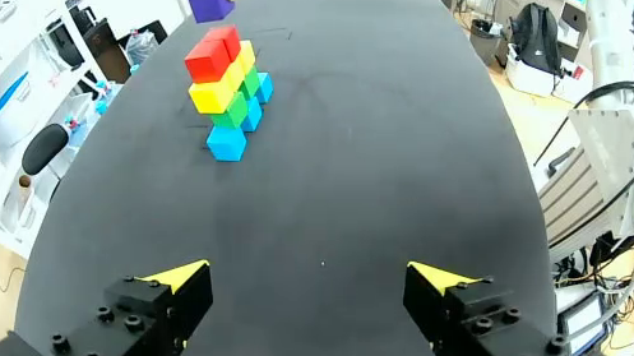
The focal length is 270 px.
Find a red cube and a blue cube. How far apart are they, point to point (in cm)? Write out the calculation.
Red cube: at (208, 60), depth ≈ 21.7 cm
Blue cube: at (225, 142), depth ≈ 27.0 cm
Gap across the image ≈ 7.0 cm
Depth gap = 27.0 − 21.7 = 5.3 cm
Straight-line distance = √(gap across the image² + depth gap²) = √(7.0² + 5.3²) = 8.8 cm
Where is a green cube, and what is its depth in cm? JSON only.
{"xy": [234, 116], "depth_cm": 26.9}
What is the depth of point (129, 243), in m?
0.244
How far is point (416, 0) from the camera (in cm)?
52.8
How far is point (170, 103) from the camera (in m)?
0.378
